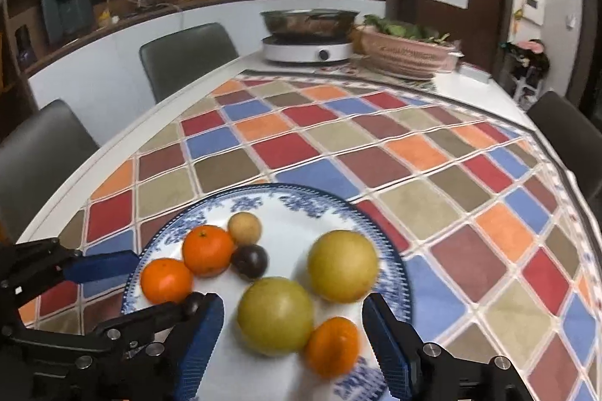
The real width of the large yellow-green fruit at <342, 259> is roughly 4 centimeters.
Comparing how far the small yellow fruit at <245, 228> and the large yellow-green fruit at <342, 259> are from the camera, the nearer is the large yellow-green fruit.
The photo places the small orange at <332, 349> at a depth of 13 centimeters.
